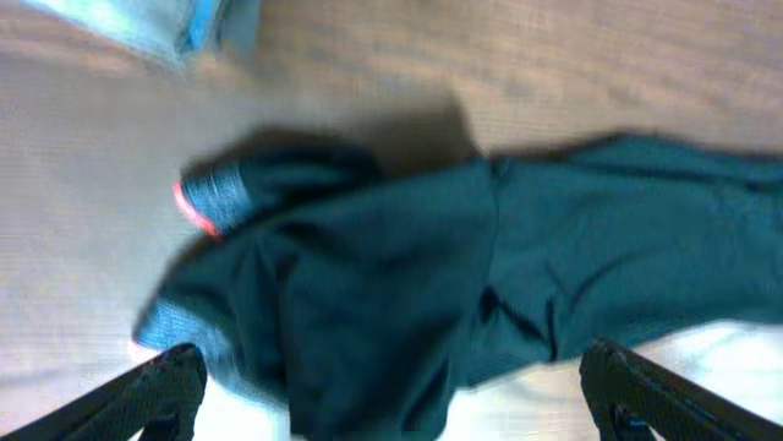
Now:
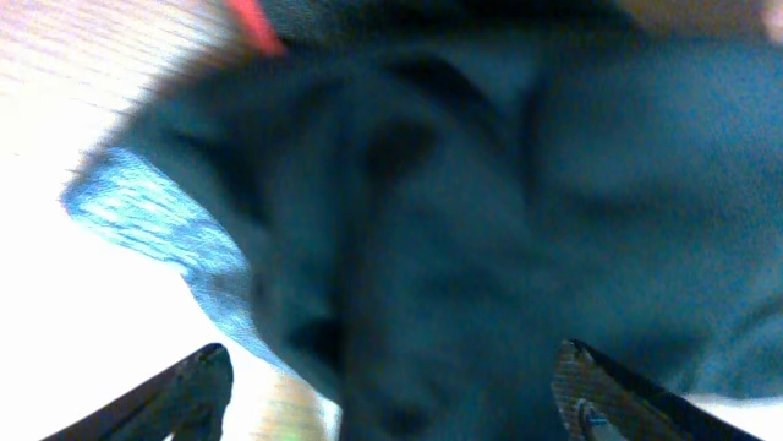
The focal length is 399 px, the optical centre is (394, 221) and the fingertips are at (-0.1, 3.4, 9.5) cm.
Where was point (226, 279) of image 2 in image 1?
[223, 356]
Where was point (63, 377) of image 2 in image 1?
out of view
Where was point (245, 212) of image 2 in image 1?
[224, 316]
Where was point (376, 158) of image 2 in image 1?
[280, 272]
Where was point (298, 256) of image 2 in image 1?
[256, 331]
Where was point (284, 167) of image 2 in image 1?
[238, 289]
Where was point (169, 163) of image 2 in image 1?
[183, 302]
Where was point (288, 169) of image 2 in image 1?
[240, 290]
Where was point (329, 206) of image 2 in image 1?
[265, 302]
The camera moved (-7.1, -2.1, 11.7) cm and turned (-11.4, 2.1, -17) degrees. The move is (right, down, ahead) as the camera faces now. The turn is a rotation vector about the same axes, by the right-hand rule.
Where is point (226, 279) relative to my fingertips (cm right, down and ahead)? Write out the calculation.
Match in image 1: (223, 356)
Lens distortion: small
With the camera's turn undone = (223, 356) rotated by (11.4, -2.1, 17) degrees = (191, 219)
Shift in y = 219 − 279 = -60 px
Pixels from centre = 219 − 221 = -2 px
Depth = (focal length × move down − pixels from centre × move ahead) / shift = (399 × (-2.1) − (-2) × 11.7) / (-60) = (-837.9 − (-23.4)) / (-60) = -814.5 / (-60) = 13.6 cm
Right of the camera = (x − centre x) × depth / focal length = (226 − 394) × 13.6 / 399 = -5.7 cm
Down from the camera = (y − centre y) × depth / focal length = (279 − 221) × 13.6 / 399 = 2.0 cm
Offset = (right, down, depth) − fingertips = (-5.7, 2.0, 13.6) − (-0.1, 3.4, 9.5) = (-5.6, -1.4, 4.1) cm
Between the fingers? no
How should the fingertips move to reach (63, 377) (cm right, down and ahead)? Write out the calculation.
Match in image 1: out of view, so can't triangulate
Depth ≈ 17.5 cm
Right of the camera ≈ -14.7 cm
Down from the camera ≈ 7.0 cm
Offset = (right, down, depth) − fingertips = (-14.7, 7.0, 17.5) − (-0.1, 3.4, 9.5) = (-14.6, 3.6, 8.0) cm
Between the fingers? no
